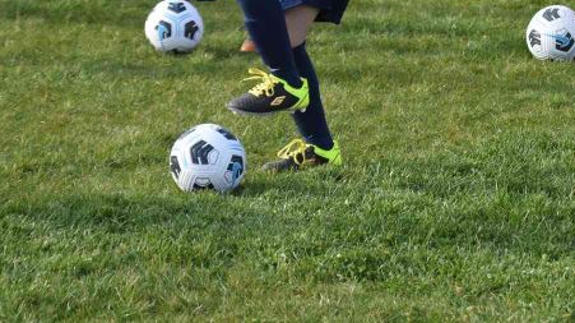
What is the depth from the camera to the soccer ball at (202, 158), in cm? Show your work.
Opposite edges: (168, 159), (246, 159)
True span parallel to the image plane ≈ 29.1 cm
Span in the image = 246 - 168 = 78 px
Focal length ≈ 2790 px
Depth = focal length × true span / span in the image = 2790 × 29.1 / 78 = 1040.9 cm
